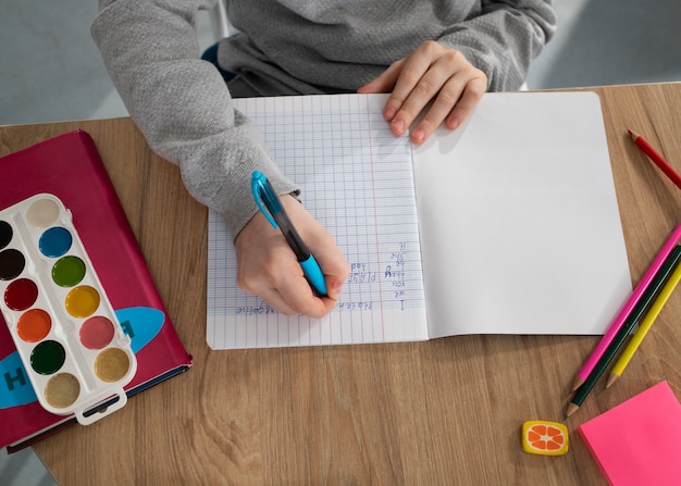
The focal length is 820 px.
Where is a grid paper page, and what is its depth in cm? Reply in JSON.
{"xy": [353, 216], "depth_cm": 67.7}
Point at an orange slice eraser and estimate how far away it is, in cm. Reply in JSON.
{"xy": [544, 437], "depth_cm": 61.9}
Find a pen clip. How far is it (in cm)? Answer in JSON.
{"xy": [263, 195], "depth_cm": 58.9}
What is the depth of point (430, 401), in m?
0.629
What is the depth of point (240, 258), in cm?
65.2
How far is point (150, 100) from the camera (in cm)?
67.7
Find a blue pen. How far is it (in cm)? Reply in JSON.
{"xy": [286, 229], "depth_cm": 60.2}
